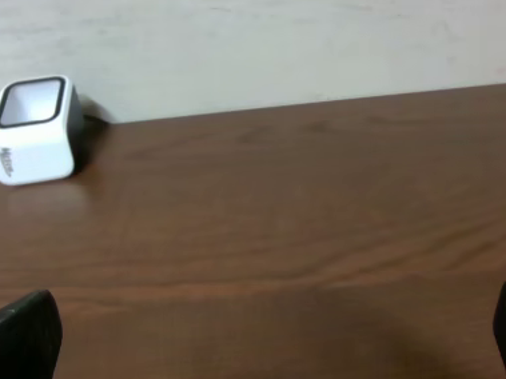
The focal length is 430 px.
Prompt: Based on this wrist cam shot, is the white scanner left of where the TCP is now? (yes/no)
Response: Yes.

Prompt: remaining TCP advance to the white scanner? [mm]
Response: 356

